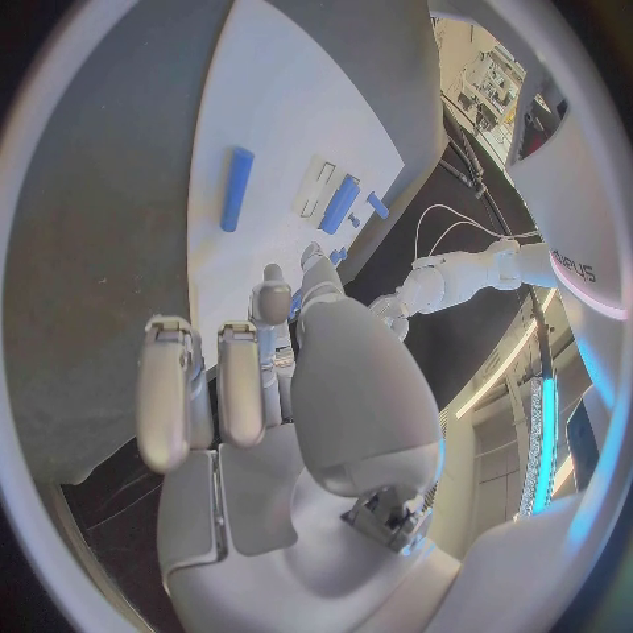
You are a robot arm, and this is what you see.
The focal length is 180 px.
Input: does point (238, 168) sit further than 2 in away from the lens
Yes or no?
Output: Yes.
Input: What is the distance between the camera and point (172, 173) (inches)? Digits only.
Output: 3
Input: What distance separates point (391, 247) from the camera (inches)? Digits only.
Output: 29
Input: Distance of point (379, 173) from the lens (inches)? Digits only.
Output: 10
